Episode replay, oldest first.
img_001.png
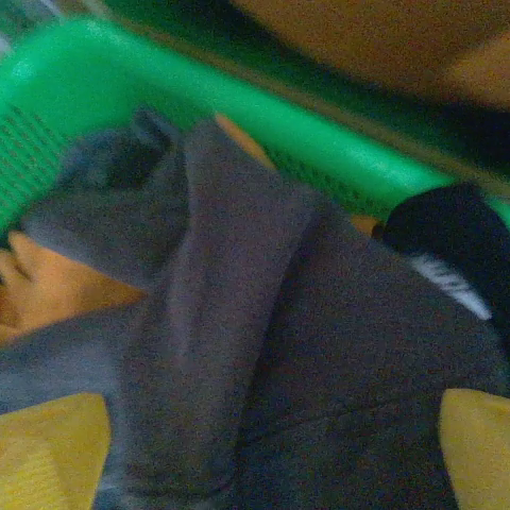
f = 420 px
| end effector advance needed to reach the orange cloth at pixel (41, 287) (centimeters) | 8 |
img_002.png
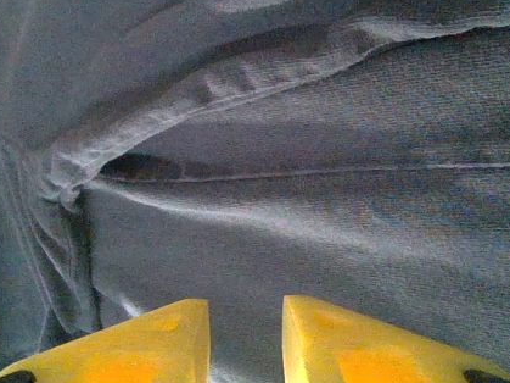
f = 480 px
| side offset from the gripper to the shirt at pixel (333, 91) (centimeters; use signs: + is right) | +3 |
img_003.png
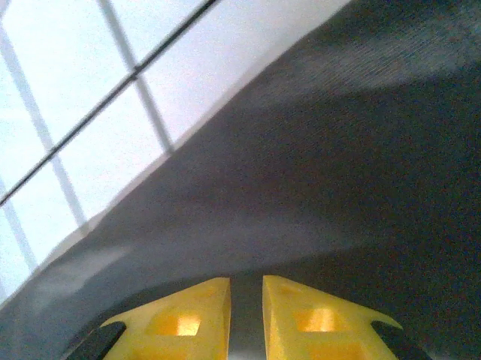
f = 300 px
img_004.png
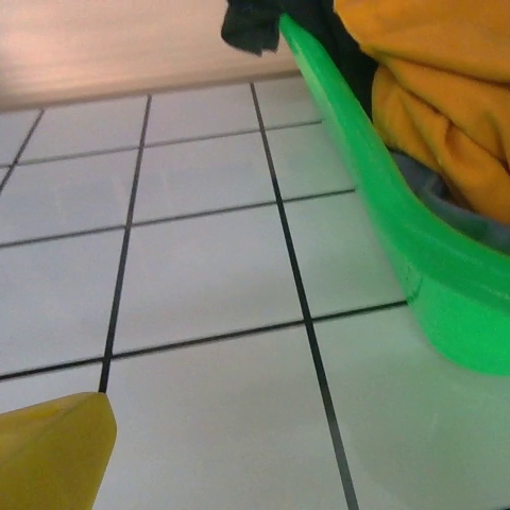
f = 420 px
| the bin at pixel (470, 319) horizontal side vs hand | right |
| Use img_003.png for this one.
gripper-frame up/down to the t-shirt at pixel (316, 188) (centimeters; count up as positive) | +2 |
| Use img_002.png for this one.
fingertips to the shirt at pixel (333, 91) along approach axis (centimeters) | 7 |
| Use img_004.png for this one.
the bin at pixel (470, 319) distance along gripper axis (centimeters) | 6 |
